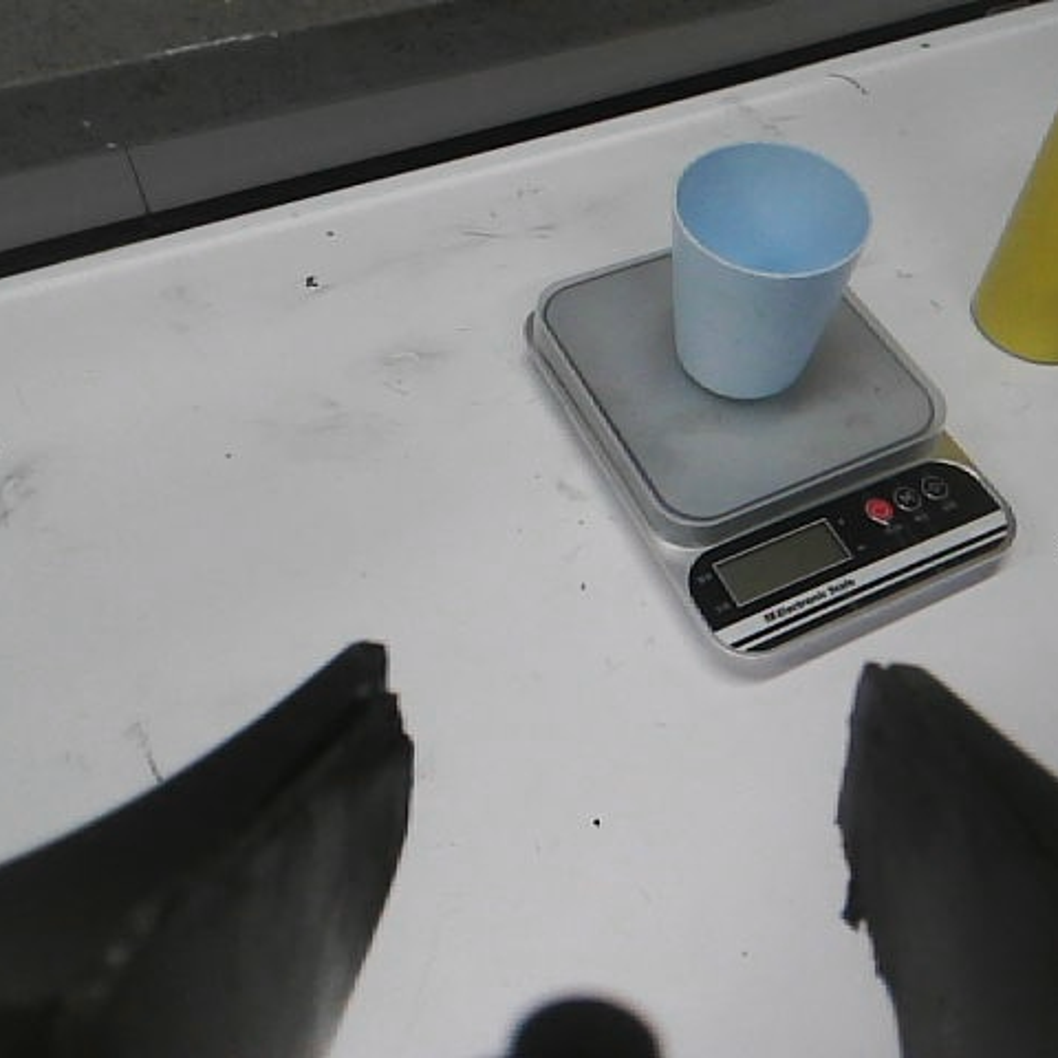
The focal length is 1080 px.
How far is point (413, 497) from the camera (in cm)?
46.0
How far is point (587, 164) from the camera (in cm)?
60.4
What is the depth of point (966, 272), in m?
0.576
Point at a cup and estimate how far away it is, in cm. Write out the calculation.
Location: (768, 214)
Edges: (771, 144), (771, 393)
Apparent size = 393 - 144 = 249 px
Physical size: about 9.8 cm
Distance from the camera = focal length * physical size / apparent size = 1080 * 9.8 / 249 = 42.5 cm
